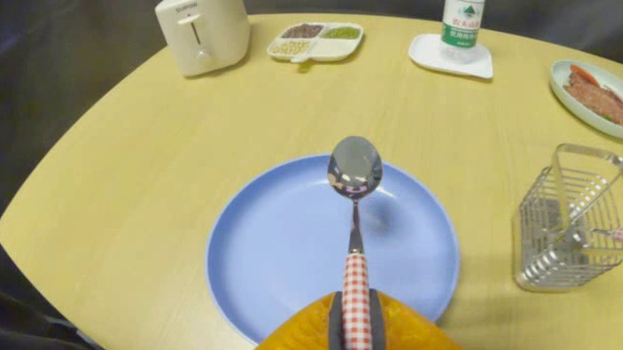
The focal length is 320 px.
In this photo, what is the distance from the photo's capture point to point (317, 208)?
29.9cm

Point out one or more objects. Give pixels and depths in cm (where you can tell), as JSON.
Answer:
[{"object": "round blue plate", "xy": [276, 246], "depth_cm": 27.7}, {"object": "wire holder", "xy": [574, 222]}, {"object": "spoon", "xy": [355, 217]}]

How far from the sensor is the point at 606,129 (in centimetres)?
29.8

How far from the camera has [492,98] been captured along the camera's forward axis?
1.272ft

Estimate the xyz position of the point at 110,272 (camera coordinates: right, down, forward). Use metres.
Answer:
(-0.229, 0.122, 0.286)

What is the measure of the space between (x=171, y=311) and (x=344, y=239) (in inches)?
7.18

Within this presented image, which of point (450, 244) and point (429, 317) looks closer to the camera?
point (429, 317)

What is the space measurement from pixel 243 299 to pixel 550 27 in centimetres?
86.3

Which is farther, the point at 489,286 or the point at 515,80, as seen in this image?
the point at 515,80

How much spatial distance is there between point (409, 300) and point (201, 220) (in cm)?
22.1

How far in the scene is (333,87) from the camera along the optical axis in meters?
0.447

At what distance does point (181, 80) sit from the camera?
54.4 centimetres

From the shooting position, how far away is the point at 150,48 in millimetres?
911

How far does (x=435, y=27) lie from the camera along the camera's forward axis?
57.7 centimetres

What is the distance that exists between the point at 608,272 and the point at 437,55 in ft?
1.493

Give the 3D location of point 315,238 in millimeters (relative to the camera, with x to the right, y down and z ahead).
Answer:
(3, 64, 279)

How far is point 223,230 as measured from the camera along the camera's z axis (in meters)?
0.276

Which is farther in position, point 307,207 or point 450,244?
point 307,207
